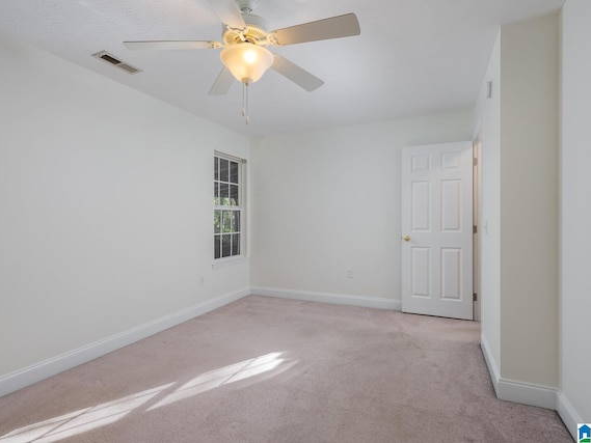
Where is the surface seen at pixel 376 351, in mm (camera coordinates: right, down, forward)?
(728, 1169, 2841)

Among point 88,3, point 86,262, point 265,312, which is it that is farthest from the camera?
point 265,312

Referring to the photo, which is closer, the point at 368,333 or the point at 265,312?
the point at 368,333

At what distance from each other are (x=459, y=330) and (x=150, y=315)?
3.25 m

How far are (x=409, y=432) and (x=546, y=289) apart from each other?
123 centimetres

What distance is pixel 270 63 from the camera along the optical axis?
1.78 meters

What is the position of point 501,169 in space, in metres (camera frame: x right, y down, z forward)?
(1.35, -0.34, 2.08)

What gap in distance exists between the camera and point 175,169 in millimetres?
3617

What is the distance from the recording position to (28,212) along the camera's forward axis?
2299 millimetres

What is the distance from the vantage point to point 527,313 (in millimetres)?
2034

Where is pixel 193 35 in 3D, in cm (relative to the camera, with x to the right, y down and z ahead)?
(-71, -129, 219)

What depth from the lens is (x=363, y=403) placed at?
2.03 meters

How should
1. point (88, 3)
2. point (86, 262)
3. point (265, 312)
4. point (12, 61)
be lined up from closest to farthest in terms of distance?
point (88, 3) → point (12, 61) → point (86, 262) → point (265, 312)

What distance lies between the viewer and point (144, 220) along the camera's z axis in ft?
10.7

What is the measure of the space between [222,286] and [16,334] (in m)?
2.36

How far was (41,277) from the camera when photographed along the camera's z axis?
7.81 feet

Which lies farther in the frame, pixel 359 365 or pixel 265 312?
pixel 265 312

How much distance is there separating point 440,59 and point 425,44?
1.04 feet

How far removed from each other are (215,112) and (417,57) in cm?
233

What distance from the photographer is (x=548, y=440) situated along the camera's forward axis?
167 centimetres

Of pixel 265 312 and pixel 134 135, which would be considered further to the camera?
pixel 265 312

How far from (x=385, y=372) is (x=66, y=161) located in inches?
119

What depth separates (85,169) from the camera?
8.79 ft
